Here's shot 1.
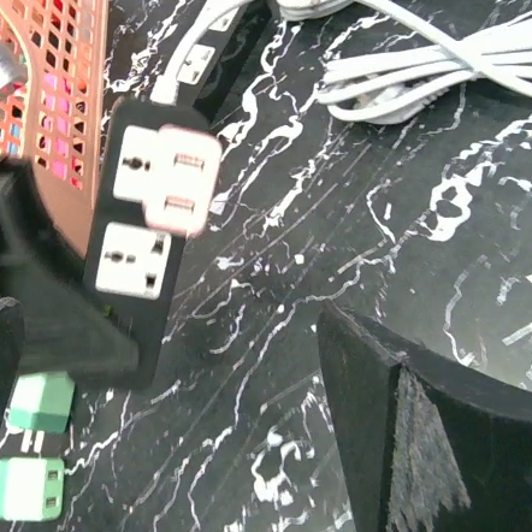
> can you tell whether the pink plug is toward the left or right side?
left
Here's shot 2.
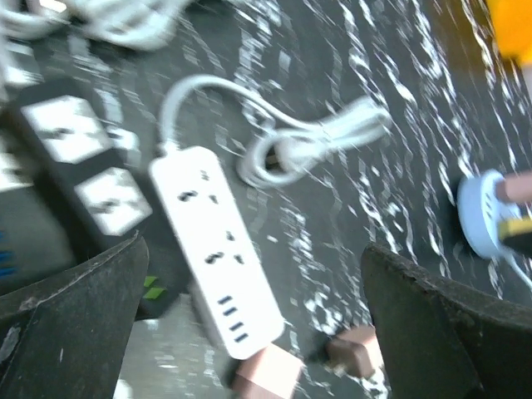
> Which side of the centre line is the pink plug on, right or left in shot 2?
right
